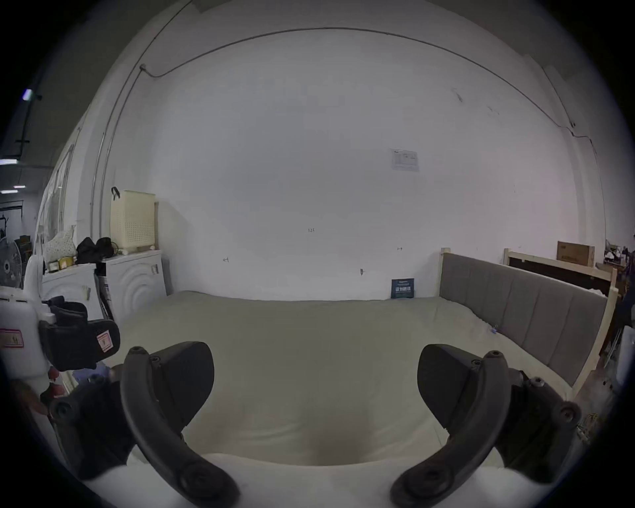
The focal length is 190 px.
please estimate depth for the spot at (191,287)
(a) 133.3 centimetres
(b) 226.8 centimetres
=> a
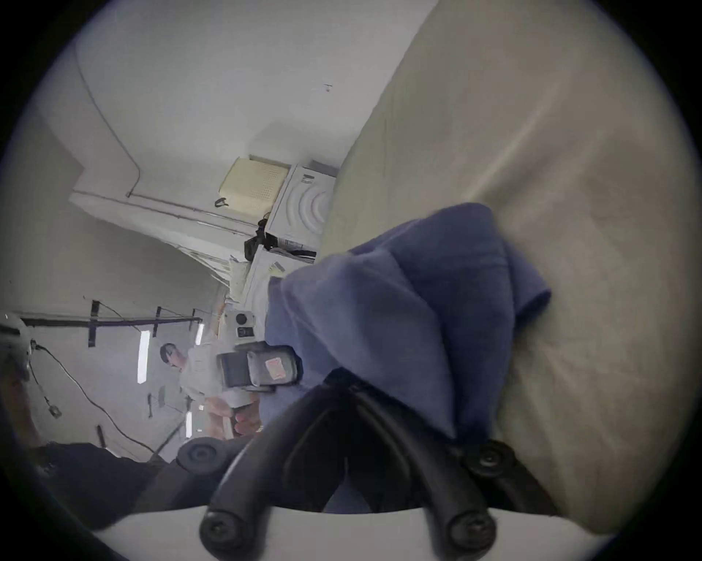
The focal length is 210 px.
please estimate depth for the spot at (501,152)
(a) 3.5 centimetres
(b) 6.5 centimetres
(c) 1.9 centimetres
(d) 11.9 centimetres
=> b
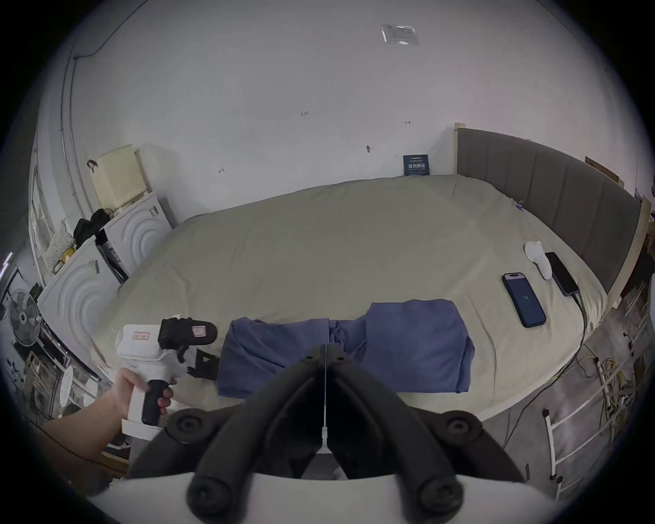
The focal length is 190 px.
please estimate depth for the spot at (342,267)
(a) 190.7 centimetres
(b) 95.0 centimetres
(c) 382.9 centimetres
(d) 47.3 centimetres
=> d
